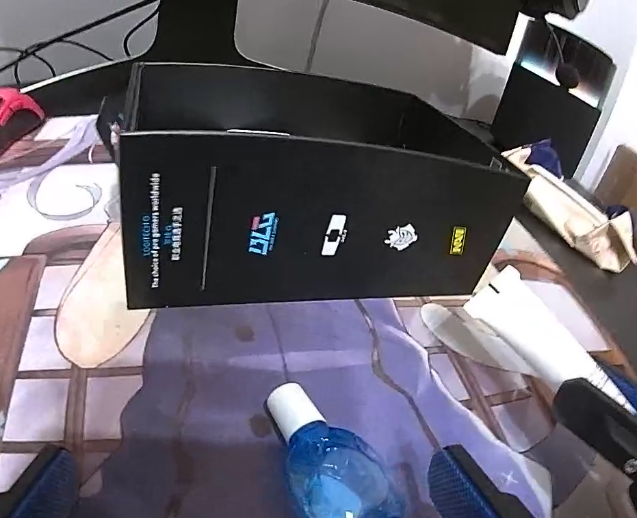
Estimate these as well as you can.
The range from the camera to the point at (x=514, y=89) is 487 mm.
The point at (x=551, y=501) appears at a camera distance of 126 mm.
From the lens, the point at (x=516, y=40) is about 515 mm away.
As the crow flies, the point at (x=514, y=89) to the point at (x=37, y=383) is 585 mm.
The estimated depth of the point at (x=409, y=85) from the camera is 598 mm.
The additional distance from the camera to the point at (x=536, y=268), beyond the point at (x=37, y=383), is 158 mm.
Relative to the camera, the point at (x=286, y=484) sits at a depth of 107 mm.
